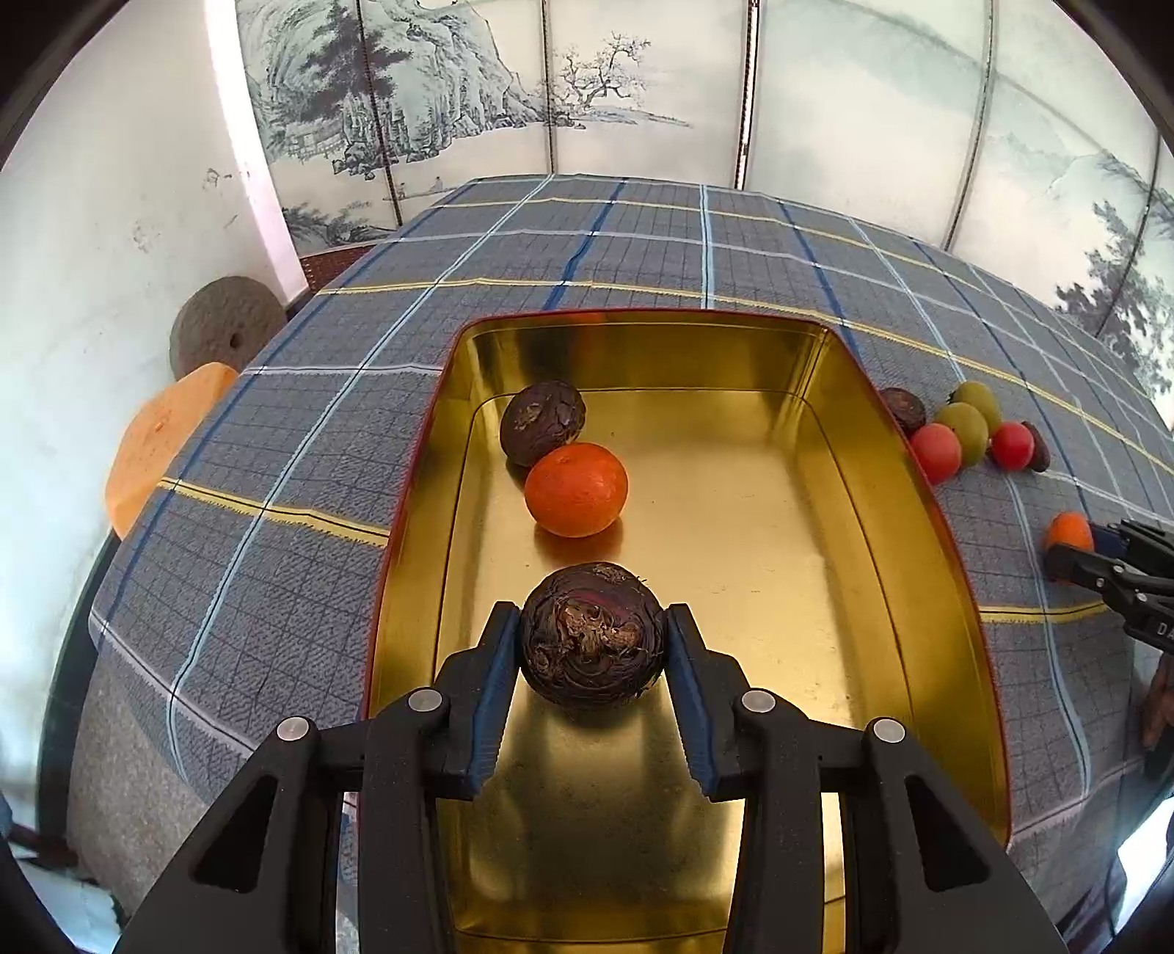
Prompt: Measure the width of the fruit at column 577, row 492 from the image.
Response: about 36 mm

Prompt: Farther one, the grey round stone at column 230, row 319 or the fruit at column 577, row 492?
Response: the grey round stone

